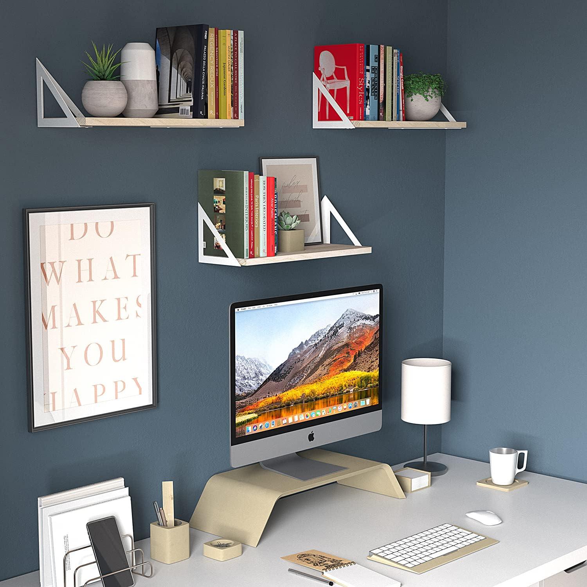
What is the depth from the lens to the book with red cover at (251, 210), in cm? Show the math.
Edge pixels: (251, 172), (251, 258)
Actual span across the view: about 22.8 cm
Apparent span = 258 - 172 = 86 px
Focal length: about 910 px
Depth = focal length * actual span / apparent span = 910 * 22.8 / 86 = 241.3 cm
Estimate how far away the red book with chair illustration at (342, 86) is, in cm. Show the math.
Edge pixels: (349, 43), (349, 119)
Actual span across the view: about 23.1 cm
Apparent span = 119 - 43 = 76 px
Depth = focal length * actual span / apparent span = 910 * 23.1 / 76 = 276.6 cm
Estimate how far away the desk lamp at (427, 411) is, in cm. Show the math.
Edge pixels: (431, 357), (431, 476)
Actual span across the view: about 39.4 cm
Apparent span = 476 - 357 = 119 px
Depth = focal length * actual span / apparent span = 910 * 39.4 / 119 = 301.3 cm
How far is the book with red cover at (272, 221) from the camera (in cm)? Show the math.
Edge pixels: (271, 176), (271, 256)
Actual span across the view: about 21.5 cm
Apparent span = 256 - 176 = 80 px
Depth = focal length * actual span / apparent span = 910 * 21.5 / 80 = 244.6 cm
